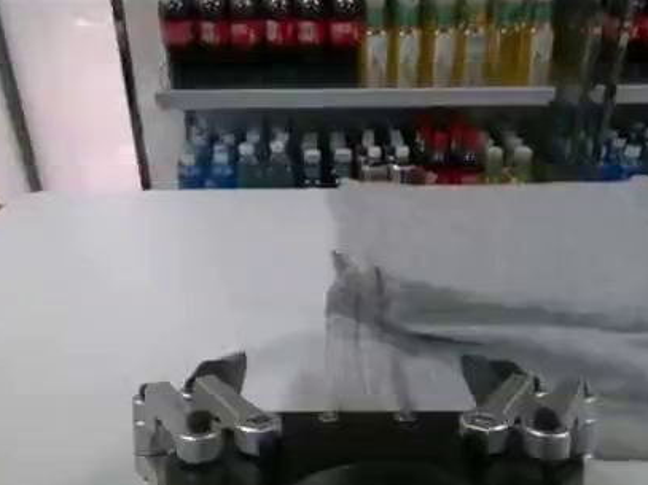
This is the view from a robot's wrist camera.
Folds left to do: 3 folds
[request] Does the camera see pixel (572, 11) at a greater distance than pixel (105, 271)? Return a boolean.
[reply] true
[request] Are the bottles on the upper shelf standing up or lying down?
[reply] The bottles on the upper shelf are standing upright.
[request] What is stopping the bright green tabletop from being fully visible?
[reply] The tabletop is white, not bright green, and a grey cloth covers part of it.
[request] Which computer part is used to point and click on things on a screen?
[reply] A mouse
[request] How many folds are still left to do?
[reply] 3 folds
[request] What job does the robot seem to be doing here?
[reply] It seems to be handling a piece of cloth on a table, perhaps to fold or straighten it.
